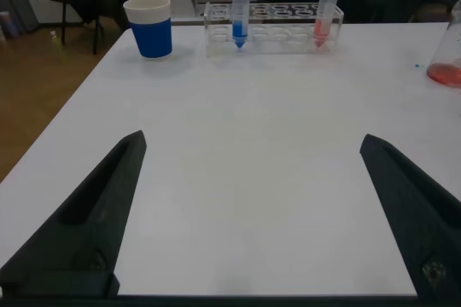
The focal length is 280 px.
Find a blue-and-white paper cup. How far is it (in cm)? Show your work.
Position in the image: (143, 21)
Endpoints: (132, 30), (170, 28)
Size in pixels = sqrt((170 - 132)^2 + (30 - 28)^2) = 38 px
Physical size ≈ 6.4 cm
Distance from the camera = focal length * physical size / size in pixels = 280 * 6.4 / 38 = 47.2 cm
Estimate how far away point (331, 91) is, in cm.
41.4
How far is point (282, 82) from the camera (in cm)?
43.8
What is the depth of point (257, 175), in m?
0.295
